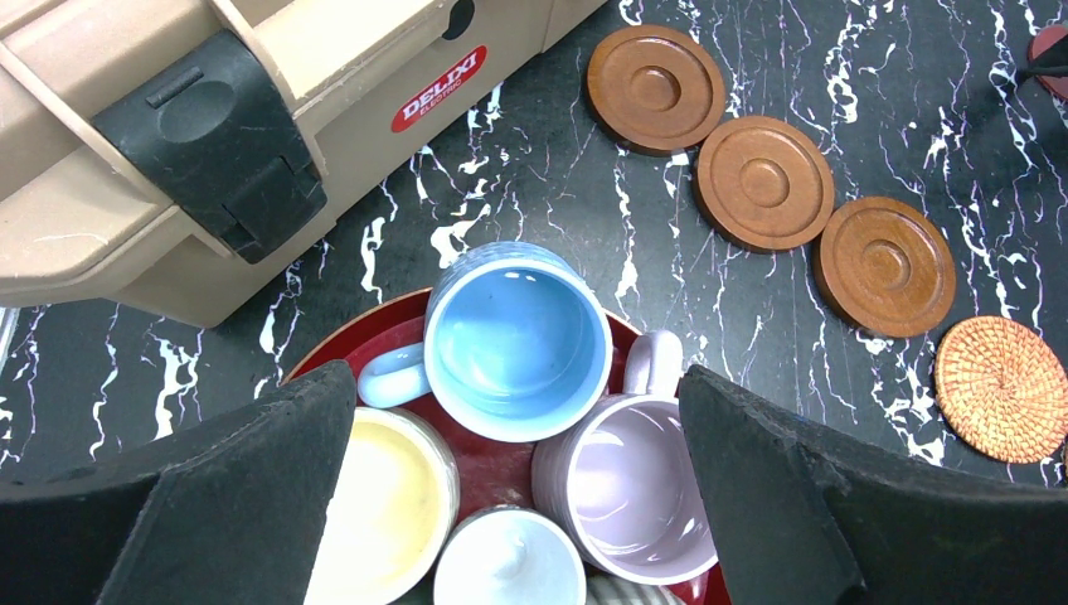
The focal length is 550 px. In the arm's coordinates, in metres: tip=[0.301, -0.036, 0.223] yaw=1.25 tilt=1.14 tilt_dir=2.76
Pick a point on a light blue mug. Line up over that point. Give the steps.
Light blue mug: at (509, 359)
Spot straight below the gripper: (485, 409)
Error right in the picture ≈ 0.016 m
Error up in the picture ≈ 0.034 m
Picture right, in the arm's axes = (cos(yaw), sin(yaw)) = (cos(1.25), sin(1.25)) = (0.315, 0.949)
Picture up, in the arm's axes = (-sin(yaw), cos(yaw)) = (-0.949, 0.315)
Move = error right × picture right + error up × picture up = 0.016 × (0.315, 0.949) + 0.034 × (-0.949, 0.315) = (-0.027, 0.026) m
Target = tip + move = (0.301, -0.036) + (-0.027, 0.026) = (0.274, -0.010) m
Length of the move = √((-0.027)² + 0.026²) = 0.037 m
Lined up before the move (within 0.02 m)? 0.037 ≥ 0.02, so no
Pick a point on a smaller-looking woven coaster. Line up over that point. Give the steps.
Smaller-looking woven coaster: at (999, 371)
Spot straight below the gripper: (485, 409)
Error right in the picture ≈ 0.382 m
Error up in the picture ≈ 0.037 m
Picture right, in the arm's axes = (cos(yaw), sin(yaw)) = (cos(1.25), sin(1.25)) = (0.315, 0.949)
Picture up, in the arm's axes = (-sin(yaw), cos(yaw)) = (-0.949, 0.315)
Move = error right × picture right + error up × picture up = 0.382 × (0.315, 0.949) + 0.037 × (-0.949, 0.315) = (0.085, 0.374) m
Target = tip + move = (0.301, -0.036) + (0.085, 0.374) = (0.386, 0.338) m
Length of the move = √(0.085² + 0.374²) = 0.384 m
Lined up before the move (within 0.02 m)? 0.384 ≥ 0.02, so no
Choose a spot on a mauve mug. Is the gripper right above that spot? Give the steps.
Mauve mug: at (617, 492)
Spot straight below the gripper: (485, 409)
Error right in the picture ≈ 0.085 m
Error up in the picture ≈ -0.043 m
Picture right, in the arm's axes = (cos(yaw), sin(yaw)) = (cos(1.25), sin(1.25)) = (0.315, 0.949)
Picture up, in the arm's axes = (-sin(yaw), cos(yaw)) = (-0.949, 0.315)
Move = error right × picture right + error up × picture up = 0.085 × (0.315, 0.949) + (-0.043) × (-0.949, 0.315) = (0.068, 0.067) m
Target = tip + move = (0.301, -0.036) + (0.068, 0.067) = (0.369, 0.031) m
Length of the move = √(0.068² + 0.067²) = 0.095 m
Lined up (within 0.02 m)? 0.095 ≥ 0.02, so no
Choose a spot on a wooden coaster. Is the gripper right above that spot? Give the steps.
Wooden coaster: at (766, 182)
Spot straight below the gripper: (485, 409)
Error right in the picture ≈ 0.213 m
Error up in the picture ≈ 0.177 m
Picture right, in the arm's axes = (cos(yaw), sin(yaw)) = (cos(1.25), sin(1.25)) = (0.315, 0.949)
Picture up, in the arm's axes = (-sin(yaw), cos(yaw)) = (-0.949, 0.315)
Move = error right × picture right + error up × picture up = 0.213 × (0.315, 0.949) + 0.177 × (-0.949, 0.315) = (-0.101, 0.258) m
Target = tip + move = (0.301, -0.036) + (-0.101, 0.258) = (0.200, 0.222) m
Length of the move = √((-0.101)² + 0.258²) = 0.277 m
Lined up (within 0.02 m)? 0.277 ≥ 0.02, so no
